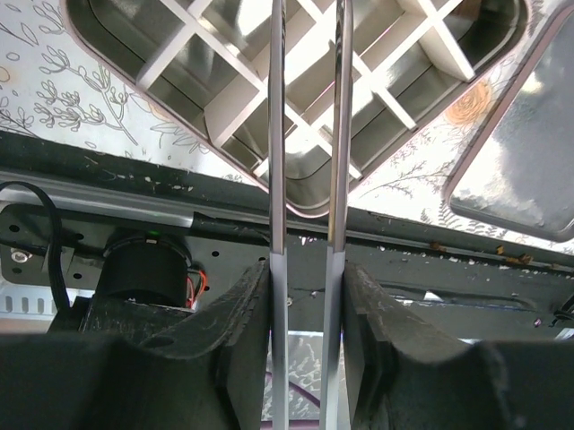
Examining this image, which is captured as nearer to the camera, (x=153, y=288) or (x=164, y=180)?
(x=153, y=288)

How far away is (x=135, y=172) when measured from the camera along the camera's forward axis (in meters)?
0.300

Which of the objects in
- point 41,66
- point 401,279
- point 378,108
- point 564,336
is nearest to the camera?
point 41,66

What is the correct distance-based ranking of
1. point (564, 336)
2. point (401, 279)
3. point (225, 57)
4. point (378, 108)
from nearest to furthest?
1. point (225, 57)
2. point (378, 108)
3. point (401, 279)
4. point (564, 336)

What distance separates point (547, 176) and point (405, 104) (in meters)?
0.194

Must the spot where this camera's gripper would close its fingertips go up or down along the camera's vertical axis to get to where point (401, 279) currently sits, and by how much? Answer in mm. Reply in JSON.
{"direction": "down", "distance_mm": 48}

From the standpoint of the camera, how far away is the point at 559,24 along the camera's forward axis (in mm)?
266

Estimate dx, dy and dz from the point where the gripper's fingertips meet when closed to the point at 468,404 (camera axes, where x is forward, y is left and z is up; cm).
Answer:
(-11.6, -0.7, 0.4)

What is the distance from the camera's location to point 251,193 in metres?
0.323

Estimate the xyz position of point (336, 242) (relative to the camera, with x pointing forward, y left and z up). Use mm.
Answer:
(124, -16, -9)

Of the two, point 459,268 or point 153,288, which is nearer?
point 153,288

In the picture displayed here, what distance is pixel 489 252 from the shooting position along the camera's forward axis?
0.422 metres

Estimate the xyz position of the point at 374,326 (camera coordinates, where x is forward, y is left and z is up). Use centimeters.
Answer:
(8.0, -1.8, -2.3)

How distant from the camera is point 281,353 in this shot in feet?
0.390

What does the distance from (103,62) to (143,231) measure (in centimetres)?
14.4

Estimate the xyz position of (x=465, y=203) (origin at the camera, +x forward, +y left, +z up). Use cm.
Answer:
(35.1, -16.8, 1.1)

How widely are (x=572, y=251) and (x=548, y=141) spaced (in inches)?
6.92

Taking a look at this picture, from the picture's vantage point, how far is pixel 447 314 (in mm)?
441

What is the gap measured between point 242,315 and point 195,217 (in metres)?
0.226

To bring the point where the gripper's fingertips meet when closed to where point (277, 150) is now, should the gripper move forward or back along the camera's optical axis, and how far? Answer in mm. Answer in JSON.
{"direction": "back", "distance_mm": 22}

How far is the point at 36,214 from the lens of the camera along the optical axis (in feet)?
0.939

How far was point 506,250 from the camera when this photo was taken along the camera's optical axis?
42.5cm

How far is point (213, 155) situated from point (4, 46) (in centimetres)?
12.9

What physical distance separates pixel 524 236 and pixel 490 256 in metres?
0.046

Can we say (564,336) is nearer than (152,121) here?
No

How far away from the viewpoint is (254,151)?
0.273 metres

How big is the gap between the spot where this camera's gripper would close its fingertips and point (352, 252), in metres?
0.220
